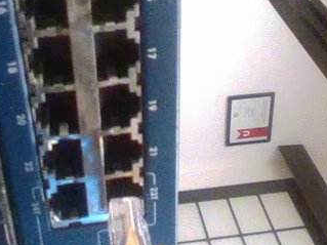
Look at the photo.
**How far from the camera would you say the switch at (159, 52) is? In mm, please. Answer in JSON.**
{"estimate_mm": 144}

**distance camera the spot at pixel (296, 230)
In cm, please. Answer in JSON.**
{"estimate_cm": 439.0}

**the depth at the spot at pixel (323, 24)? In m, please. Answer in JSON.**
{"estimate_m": 0.461}

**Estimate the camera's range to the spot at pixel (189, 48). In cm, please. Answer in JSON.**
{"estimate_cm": 425.1}

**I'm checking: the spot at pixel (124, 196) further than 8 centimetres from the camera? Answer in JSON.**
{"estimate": true}

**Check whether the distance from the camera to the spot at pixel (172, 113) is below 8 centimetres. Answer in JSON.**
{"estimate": false}

